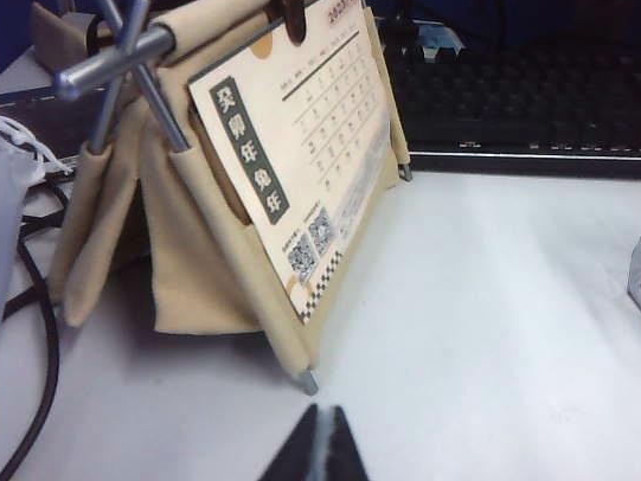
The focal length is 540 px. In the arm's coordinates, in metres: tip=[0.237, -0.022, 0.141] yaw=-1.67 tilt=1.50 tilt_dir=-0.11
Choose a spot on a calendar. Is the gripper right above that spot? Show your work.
Calendar: pixel (302, 149)
Going straight down, the gripper lands: below the image
Gap right in the image ≈ -0.023 m
Gap up in the image ≈ 0.160 m
Image right, in the arm's axes = (cos(yaw), sin(yaw)) = (cos(-1.67), sin(-1.67)) = (-0.099, -0.995)
Image up, in the arm's axes = (-sin(yaw), cos(yaw)) = (0.995, -0.099)
Move = gap right * image right + gap up * image up = -0.023 * (-0.099, -0.995) + 0.160 * (0.995, -0.099) = (0.161, 0.007) m
New position = tip + move = (0.237, -0.022) + (0.161, 0.007) = (0.398, -0.015) m
Length of the move = sqrt(0.161^2 + 0.007^2) = 0.161 m
Lined up (within 0.02 m)? 0.161 >= 0.02, so no
